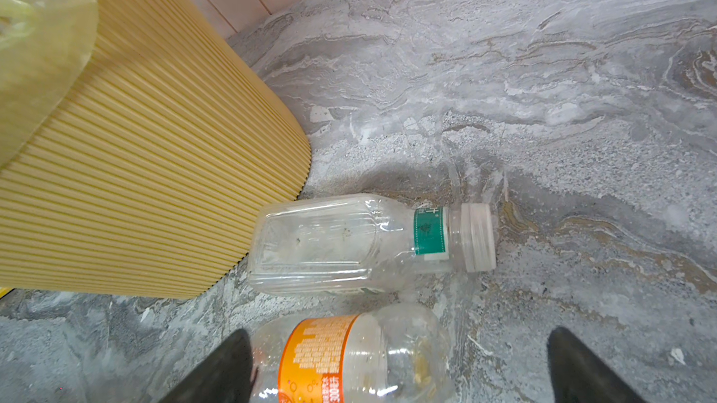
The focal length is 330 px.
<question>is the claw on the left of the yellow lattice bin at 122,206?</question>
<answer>no</answer>
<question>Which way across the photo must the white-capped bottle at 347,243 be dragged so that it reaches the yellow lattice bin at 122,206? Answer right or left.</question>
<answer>left</answer>
